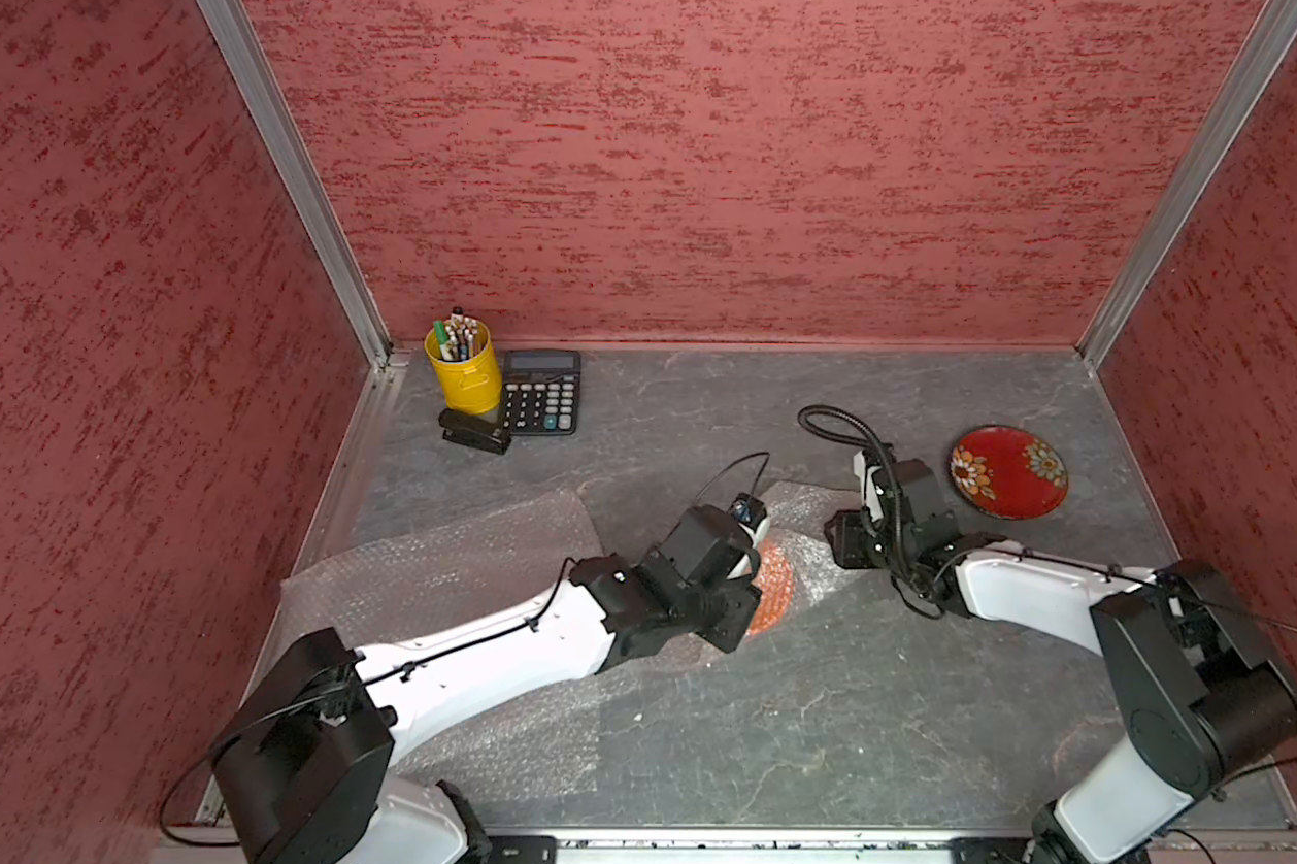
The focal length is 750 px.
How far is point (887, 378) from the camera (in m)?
1.20
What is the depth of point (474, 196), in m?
1.05
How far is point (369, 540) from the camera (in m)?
0.99
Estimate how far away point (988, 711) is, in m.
0.87
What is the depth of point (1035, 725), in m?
0.87
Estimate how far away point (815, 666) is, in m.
0.90
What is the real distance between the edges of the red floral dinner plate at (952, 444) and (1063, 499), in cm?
16.3
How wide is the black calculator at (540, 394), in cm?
12.8
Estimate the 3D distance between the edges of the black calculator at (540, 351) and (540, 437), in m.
0.15
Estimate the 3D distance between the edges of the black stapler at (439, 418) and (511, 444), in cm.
11.6
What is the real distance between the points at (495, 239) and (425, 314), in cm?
21.9
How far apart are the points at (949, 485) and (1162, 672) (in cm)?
58.8
